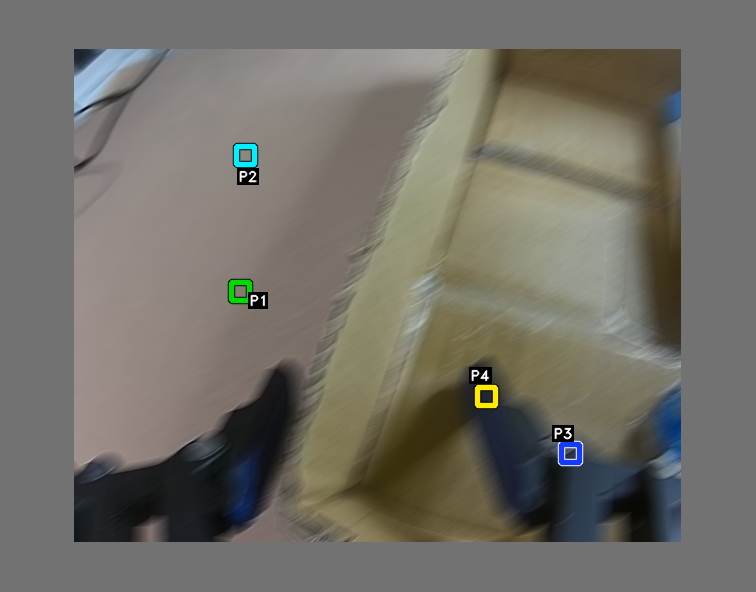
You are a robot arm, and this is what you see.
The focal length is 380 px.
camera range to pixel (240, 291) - 6.4 inches
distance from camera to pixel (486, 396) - 3.9 inches
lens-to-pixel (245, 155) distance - 8.1 inches
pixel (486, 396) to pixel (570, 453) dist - 1.2 inches
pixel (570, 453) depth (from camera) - 2.7 inches
